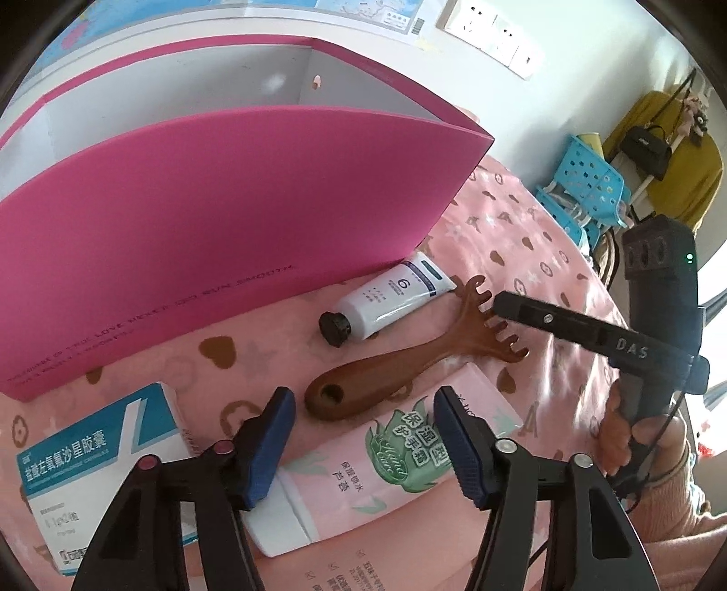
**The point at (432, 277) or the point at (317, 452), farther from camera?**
The point at (432, 277).

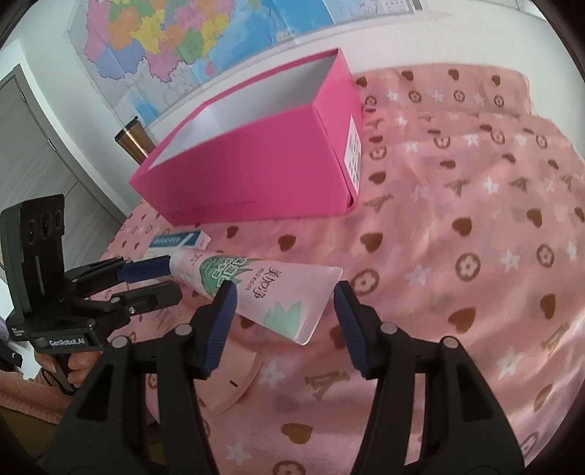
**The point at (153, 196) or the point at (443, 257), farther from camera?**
The point at (153, 196).

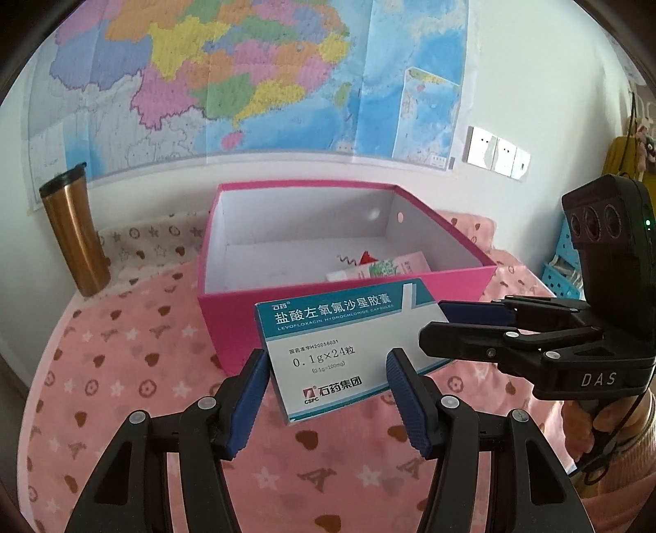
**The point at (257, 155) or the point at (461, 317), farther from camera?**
The point at (257, 155).

